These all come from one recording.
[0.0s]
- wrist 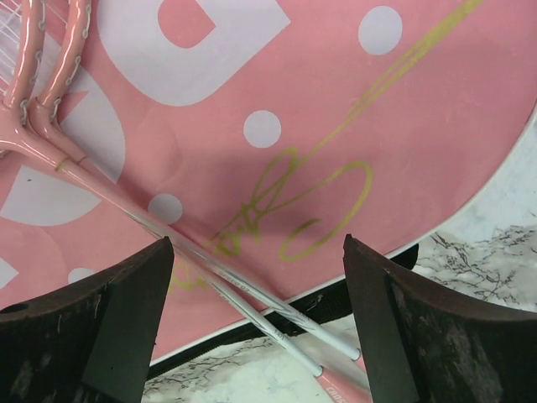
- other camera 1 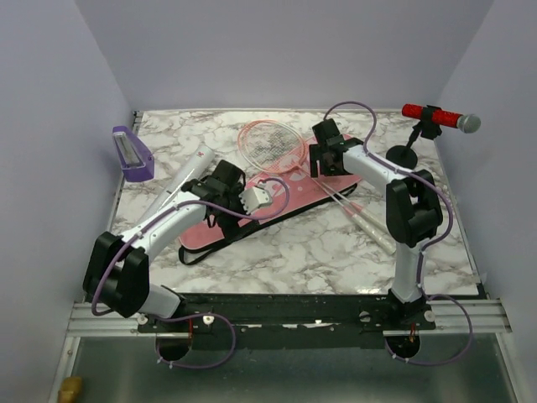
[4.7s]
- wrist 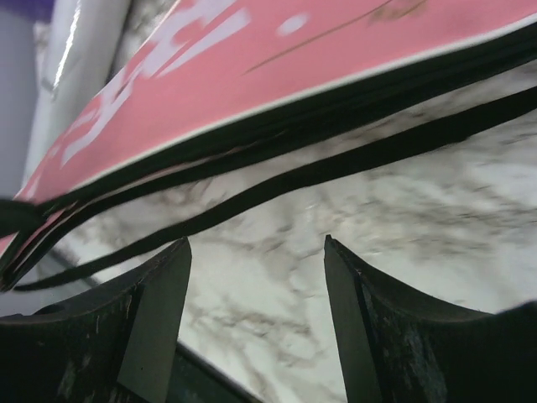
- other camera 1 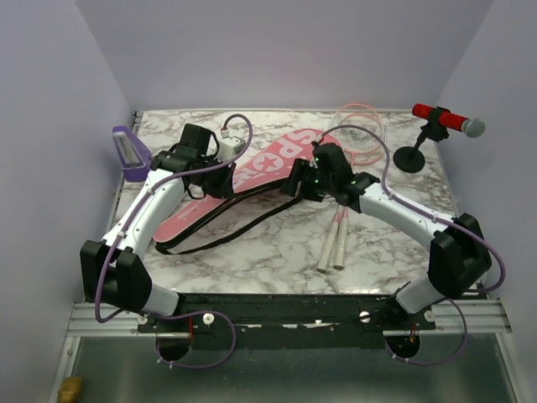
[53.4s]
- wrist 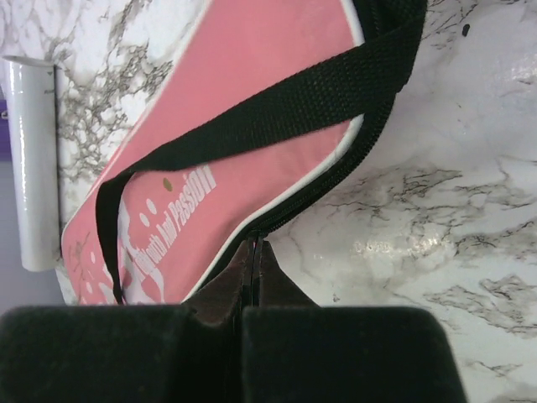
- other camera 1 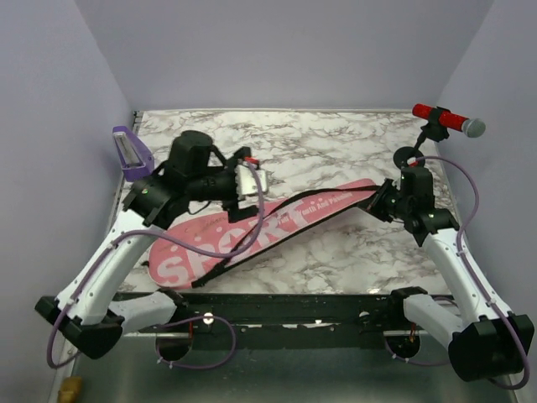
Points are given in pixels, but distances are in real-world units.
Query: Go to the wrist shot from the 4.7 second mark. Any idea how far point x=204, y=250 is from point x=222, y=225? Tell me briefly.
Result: Around 4.4 centimetres, point to point.
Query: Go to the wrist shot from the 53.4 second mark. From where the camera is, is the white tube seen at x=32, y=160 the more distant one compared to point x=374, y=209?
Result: Yep
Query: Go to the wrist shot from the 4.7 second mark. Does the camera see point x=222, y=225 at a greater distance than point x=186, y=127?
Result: Yep
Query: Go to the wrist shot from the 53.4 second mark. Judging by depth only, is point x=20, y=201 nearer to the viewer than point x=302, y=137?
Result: Nope
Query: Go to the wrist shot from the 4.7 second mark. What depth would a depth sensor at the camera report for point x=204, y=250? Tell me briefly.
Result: Around 37.0 centimetres.
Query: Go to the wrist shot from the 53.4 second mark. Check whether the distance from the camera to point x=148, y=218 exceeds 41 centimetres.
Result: Nope
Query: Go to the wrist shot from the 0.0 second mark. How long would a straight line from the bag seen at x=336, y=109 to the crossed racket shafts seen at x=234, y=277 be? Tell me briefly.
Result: Best guess: 10.0 centimetres.
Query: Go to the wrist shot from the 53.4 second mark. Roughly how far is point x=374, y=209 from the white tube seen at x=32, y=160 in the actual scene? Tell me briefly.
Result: Close to 57.4 centimetres.
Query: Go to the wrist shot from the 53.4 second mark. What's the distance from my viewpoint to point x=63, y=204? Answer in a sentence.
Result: It's about 62.8 centimetres away.
